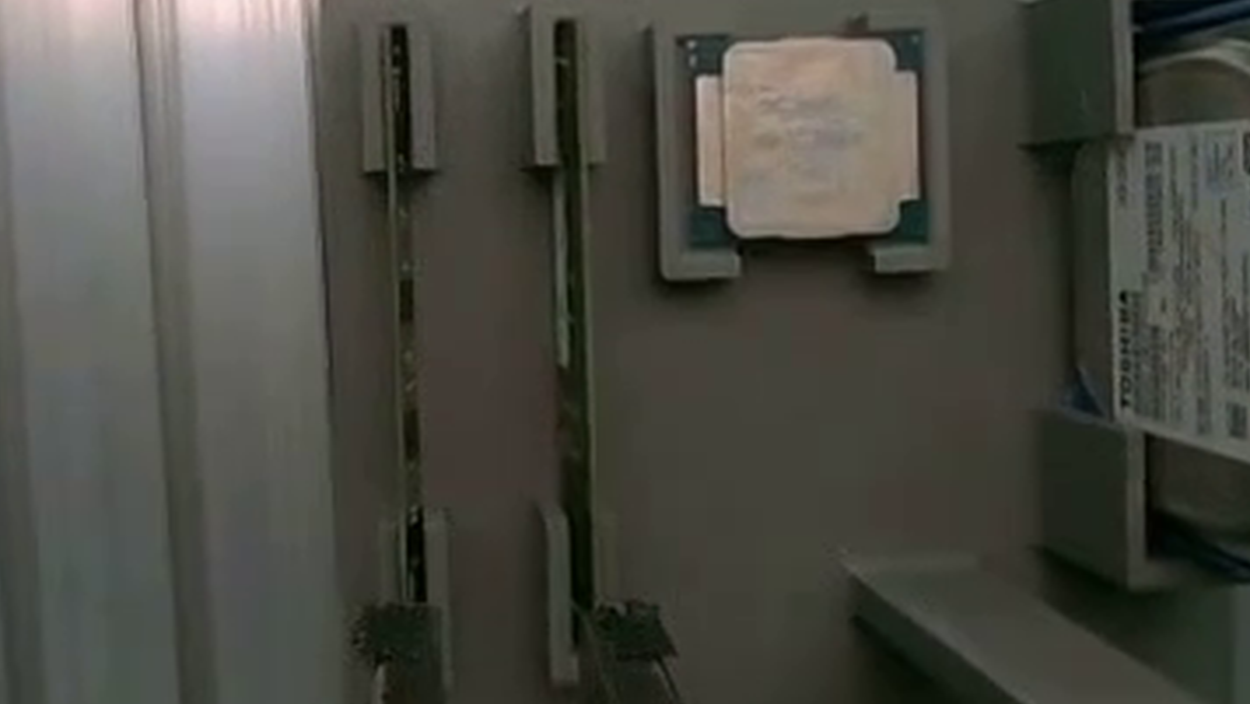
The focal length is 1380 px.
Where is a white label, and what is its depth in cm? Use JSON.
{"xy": [1234, 320], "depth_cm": 24.9}
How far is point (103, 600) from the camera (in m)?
0.32
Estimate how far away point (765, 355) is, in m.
0.31
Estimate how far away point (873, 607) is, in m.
0.30
